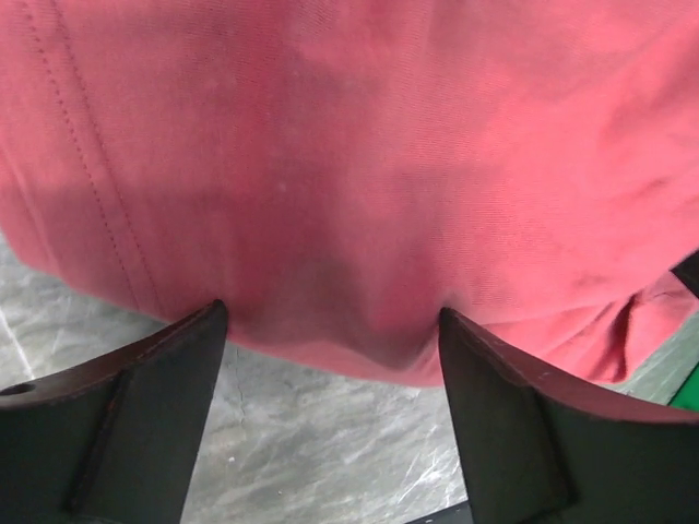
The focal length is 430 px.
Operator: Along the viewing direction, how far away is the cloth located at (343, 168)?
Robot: The cloth has a depth from the camera of 12.6 cm.
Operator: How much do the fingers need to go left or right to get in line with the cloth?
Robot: Measured left/right from the fingertips, the cloth sits 0.4 cm to the right.
